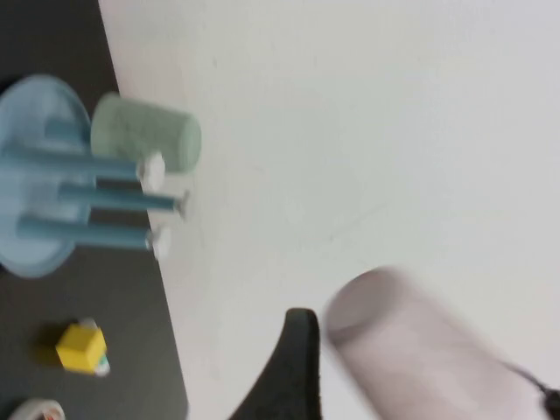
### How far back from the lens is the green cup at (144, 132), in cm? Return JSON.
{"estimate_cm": 52.5}

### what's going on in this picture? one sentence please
a wrist camera view of a pale pinkish cup-like object near a black gripper finger, with a light blue pegged rack, a green cylinder and a small yellow object off to the left by a big white surface.

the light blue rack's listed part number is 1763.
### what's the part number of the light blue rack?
the light blue rack's part number is 1763.

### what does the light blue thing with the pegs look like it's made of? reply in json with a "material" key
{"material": "plastic"}

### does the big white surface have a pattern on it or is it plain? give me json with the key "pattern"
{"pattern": "plain"}

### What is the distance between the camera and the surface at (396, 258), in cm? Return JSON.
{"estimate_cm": 77.3}

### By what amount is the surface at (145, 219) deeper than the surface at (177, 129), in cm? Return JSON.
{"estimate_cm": 31.6}

